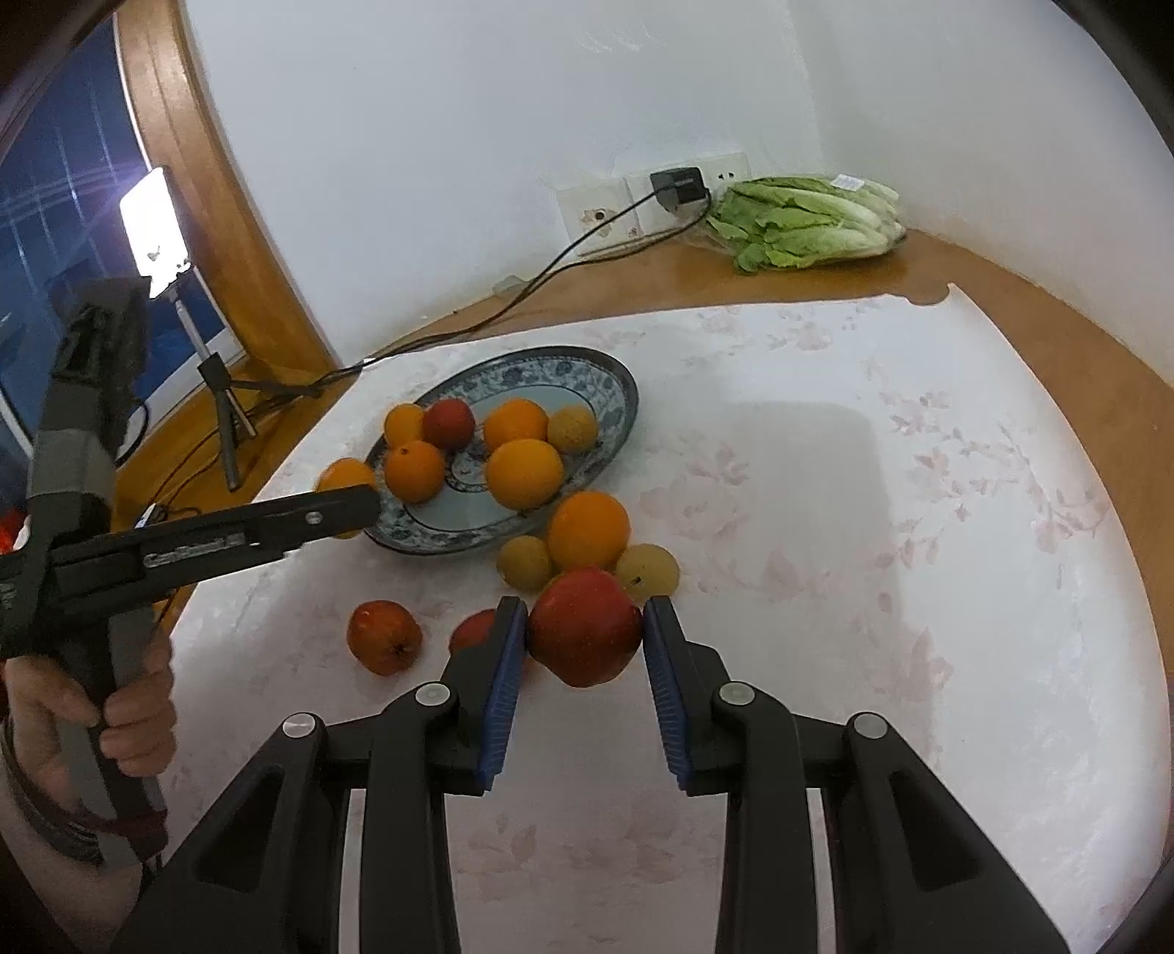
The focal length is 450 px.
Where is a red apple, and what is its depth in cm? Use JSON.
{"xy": [585, 624], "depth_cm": 11.0}
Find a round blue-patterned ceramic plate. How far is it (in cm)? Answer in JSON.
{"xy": [462, 518], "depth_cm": 22.7}
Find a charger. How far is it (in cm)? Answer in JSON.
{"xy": [679, 187], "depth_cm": 40.9}
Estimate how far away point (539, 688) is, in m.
0.159
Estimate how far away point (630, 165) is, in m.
0.445
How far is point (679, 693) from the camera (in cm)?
8.0
